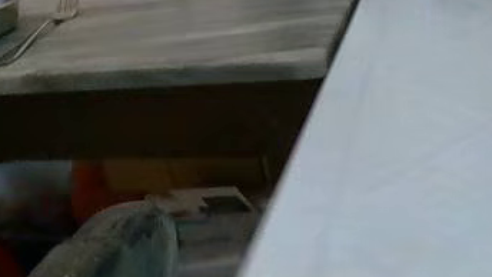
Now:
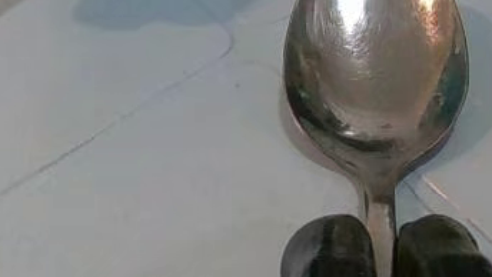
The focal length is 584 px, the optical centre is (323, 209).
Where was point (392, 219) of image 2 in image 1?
out of view
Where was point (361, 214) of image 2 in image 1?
out of view
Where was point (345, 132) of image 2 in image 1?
out of view
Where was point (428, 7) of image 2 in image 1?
out of view
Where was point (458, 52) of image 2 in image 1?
out of view
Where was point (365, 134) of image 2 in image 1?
out of view
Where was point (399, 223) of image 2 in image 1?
out of view
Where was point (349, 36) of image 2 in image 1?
out of view
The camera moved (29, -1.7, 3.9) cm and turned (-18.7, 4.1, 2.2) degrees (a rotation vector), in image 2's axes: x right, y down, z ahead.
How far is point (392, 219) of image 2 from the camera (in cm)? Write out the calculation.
In image 1: out of view, so can't triangulate
Depth by eye ≈ 11.7 cm
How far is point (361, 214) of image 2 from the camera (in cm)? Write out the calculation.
In image 1: out of view, so can't triangulate
Depth by eye ≈ 12.1 cm
